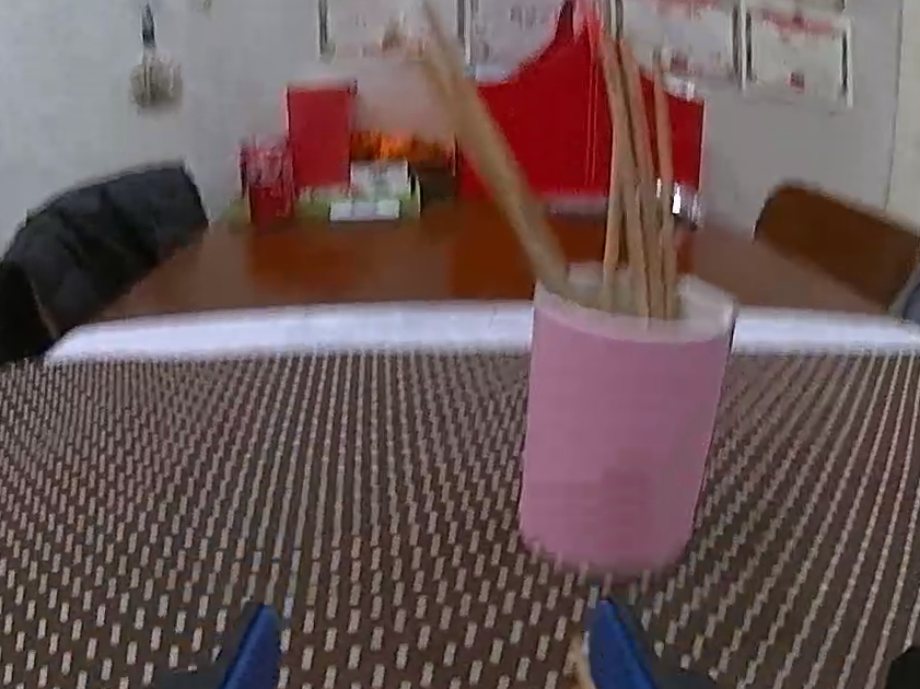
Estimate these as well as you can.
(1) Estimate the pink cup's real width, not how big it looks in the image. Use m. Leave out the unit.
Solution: 0.075
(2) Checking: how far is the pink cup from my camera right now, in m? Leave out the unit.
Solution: 0.235
